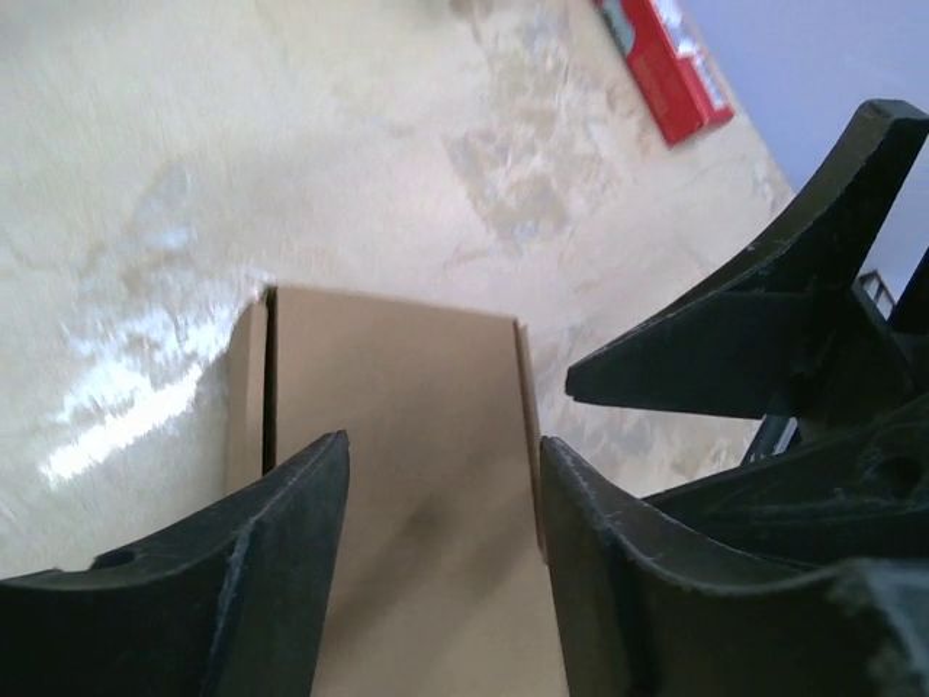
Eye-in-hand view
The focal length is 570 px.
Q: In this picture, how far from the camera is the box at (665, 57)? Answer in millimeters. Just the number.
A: 443
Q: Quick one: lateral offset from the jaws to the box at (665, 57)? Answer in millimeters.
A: right by 162
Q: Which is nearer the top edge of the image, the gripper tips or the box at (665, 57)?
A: the box at (665, 57)
